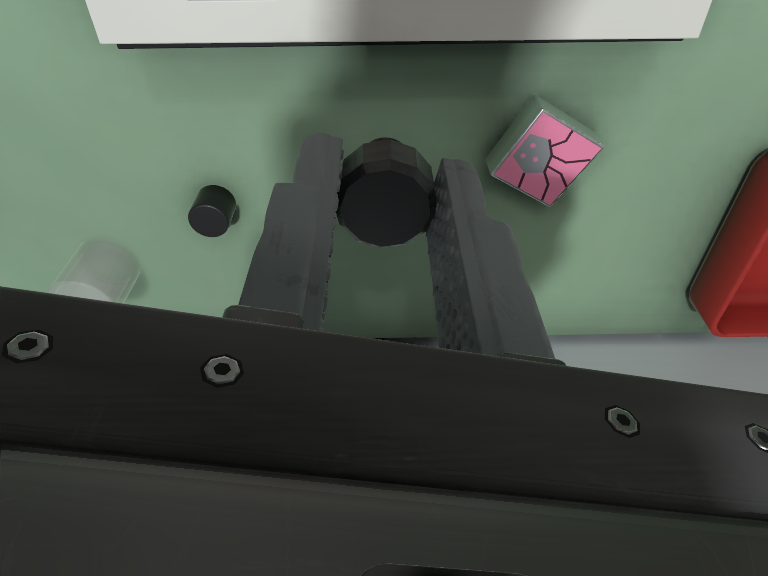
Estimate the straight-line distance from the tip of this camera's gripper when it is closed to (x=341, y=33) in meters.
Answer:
0.050

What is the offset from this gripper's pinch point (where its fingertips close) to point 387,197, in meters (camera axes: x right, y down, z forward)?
(0.000, 0.008, -0.014)

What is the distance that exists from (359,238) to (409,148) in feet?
0.091

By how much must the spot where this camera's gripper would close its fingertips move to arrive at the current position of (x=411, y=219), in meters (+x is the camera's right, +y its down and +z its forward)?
(0.007, 0.013, -0.010)

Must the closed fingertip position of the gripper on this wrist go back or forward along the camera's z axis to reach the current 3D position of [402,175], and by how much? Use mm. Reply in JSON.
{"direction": "back", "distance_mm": 18}

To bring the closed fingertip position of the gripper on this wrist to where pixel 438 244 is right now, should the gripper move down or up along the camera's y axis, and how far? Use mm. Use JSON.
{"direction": "down", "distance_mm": 21}

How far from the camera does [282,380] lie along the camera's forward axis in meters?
0.060

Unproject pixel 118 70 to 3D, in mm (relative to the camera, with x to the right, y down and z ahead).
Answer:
(-99, -81, 194)

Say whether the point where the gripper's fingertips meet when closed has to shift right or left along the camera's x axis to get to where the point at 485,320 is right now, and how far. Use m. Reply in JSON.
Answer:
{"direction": "right", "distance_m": 0.018}

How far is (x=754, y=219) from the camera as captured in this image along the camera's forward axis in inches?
8.60

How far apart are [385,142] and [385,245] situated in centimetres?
2.8

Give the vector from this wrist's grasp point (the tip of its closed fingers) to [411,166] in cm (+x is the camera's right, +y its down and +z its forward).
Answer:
(0.6, 0.1, -1.8)

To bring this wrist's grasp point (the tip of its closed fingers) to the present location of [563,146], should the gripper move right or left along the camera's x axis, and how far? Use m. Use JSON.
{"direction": "right", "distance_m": 0.069}

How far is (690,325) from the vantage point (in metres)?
0.288

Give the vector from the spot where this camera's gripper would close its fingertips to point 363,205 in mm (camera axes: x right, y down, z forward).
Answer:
(-6, 10, -13)

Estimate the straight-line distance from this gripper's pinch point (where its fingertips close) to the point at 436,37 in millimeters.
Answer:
50

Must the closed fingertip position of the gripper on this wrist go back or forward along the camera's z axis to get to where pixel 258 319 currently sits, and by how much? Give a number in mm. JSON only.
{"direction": "back", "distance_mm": 70}

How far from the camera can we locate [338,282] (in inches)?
10.40

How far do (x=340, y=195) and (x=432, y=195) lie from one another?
24 mm

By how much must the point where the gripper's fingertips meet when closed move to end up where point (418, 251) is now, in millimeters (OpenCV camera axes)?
(16, 14, 102)
